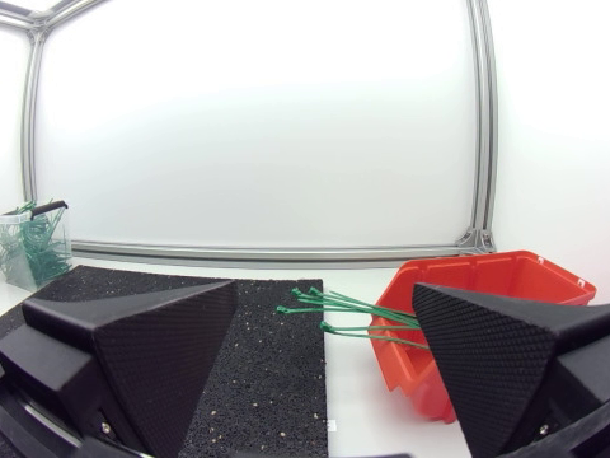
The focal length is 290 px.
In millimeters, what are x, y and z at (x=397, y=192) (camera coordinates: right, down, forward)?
(201, -79, 608)

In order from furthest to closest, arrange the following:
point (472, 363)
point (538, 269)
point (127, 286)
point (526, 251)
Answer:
point (127, 286), point (526, 251), point (538, 269), point (472, 363)

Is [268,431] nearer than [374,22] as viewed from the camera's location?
Yes

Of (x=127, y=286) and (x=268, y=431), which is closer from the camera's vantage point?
(x=268, y=431)

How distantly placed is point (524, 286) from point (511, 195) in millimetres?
264

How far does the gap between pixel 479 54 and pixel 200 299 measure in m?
0.70

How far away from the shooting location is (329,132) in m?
0.58

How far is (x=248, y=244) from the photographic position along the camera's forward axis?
655 mm

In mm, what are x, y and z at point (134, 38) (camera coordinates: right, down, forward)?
(-453, -473, 524)

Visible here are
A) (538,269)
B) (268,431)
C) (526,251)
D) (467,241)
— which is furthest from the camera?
(467,241)

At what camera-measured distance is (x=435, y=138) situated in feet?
1.87

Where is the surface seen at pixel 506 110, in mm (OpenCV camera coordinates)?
(416, -246, 457)

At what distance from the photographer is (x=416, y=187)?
603 millimetres

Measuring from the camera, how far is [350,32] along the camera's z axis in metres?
0.51

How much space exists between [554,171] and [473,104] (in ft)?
0.91

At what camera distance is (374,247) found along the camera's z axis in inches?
24.84

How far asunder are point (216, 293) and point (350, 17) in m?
0.64

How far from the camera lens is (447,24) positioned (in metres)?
0.49

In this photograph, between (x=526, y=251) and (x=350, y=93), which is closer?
(x=526, y=251)

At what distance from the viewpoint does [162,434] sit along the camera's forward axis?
6.0 cm

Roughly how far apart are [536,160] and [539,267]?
236 mm

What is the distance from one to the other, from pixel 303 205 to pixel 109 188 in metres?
0.52

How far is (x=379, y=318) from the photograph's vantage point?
30.0 cm
